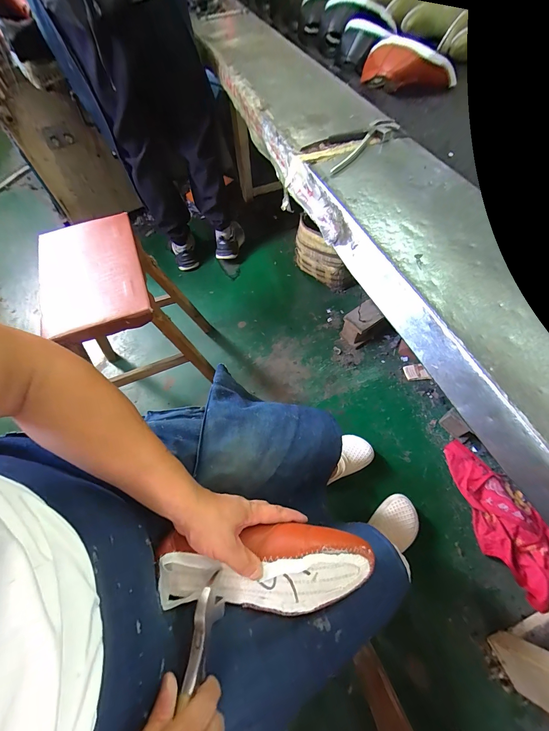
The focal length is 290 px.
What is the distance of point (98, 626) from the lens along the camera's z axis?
225 mm

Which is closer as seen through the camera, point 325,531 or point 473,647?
point 325,531

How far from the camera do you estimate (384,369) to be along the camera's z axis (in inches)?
44.15

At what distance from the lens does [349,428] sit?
3.361ft

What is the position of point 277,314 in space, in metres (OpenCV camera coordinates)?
(0.012, -0.221, 1.276)

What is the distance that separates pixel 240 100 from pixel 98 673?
1013mm

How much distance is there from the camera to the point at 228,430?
432 millimetres

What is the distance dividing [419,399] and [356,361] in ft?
0.852

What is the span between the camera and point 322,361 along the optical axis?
1.141 m

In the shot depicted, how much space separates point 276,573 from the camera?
331mm

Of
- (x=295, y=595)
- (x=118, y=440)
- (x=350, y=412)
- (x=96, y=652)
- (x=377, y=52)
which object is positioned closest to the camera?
(x=96, y=652)

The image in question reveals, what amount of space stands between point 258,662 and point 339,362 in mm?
929

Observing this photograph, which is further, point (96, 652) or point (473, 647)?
point (473, 647)

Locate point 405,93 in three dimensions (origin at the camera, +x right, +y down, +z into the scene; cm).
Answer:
(33.3, -69.4, 74.7)

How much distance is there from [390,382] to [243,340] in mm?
591

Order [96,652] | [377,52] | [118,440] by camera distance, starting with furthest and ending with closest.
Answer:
[377,52] → [118,440] → [96,652]

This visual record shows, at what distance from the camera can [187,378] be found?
1093 mm

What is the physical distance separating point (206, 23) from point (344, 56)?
0.526 m

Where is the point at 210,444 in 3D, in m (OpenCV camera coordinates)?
(-0.092, 0.113, 0.419)

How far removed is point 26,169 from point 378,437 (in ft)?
6.953

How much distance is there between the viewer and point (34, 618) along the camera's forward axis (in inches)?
7.52

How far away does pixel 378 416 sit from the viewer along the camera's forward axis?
1.033 m

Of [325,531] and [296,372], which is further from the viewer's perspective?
[296,372]
